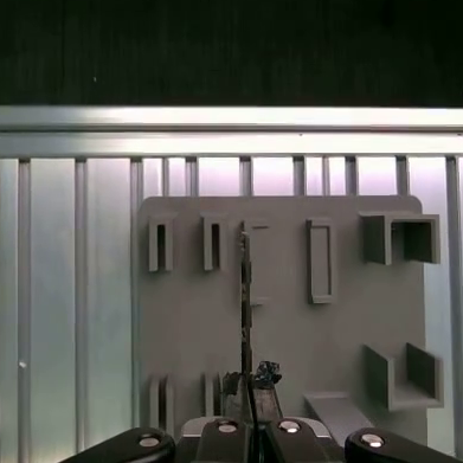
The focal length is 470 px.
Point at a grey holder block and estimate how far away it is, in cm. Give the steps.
Location: (406, 385)
Endpoints: (365, 379), (441, 375)
Size in pixels = √((441 − 365)² + (379 − 375)²) = 76 px
Actual size ≈ 5.1 cm
Distance = focal length × actual size / size in pixels = 470 × 5.1 / 76 = 31.5 cm
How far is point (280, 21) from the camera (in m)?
1.190
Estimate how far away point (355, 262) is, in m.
0.340
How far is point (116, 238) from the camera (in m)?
0.335
